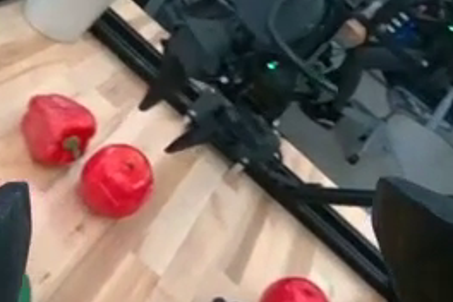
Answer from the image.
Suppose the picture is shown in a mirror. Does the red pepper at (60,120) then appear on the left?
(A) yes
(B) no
B
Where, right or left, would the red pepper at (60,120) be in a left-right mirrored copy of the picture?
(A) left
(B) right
B
